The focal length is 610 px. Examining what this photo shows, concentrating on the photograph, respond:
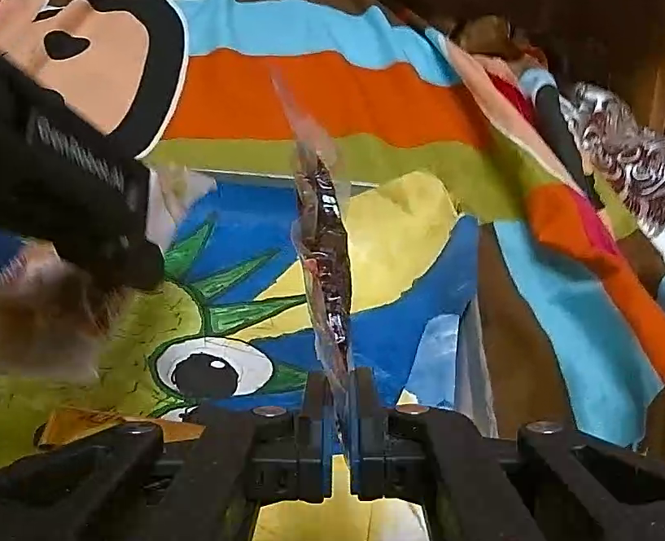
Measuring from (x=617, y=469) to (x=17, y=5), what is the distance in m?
0.619

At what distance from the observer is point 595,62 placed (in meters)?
0.663

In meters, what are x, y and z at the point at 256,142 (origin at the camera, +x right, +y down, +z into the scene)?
(-0.056, -0.094, 0.437)

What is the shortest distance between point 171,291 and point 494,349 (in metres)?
0.173

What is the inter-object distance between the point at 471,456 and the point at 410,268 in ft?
0.820

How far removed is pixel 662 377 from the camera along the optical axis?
0.618 ft

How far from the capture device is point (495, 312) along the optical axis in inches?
11.40

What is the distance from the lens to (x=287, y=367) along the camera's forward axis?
27.8cm

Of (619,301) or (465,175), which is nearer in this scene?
(619,301)

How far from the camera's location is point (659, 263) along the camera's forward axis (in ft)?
1.021

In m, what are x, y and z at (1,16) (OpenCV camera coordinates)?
(-0.320, -0.239, 0.485)

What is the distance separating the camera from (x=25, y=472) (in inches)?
2.88

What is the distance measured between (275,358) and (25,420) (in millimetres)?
120

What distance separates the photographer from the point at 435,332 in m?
0.271

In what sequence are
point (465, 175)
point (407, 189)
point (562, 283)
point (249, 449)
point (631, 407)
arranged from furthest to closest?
point (465, 175)
point (407, 189)
point (562, 283)
point (631, 407)
point (249, 449)

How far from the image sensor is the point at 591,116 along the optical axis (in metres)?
0.477

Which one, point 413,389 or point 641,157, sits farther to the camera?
point 641,157

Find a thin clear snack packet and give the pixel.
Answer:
(326, 247)
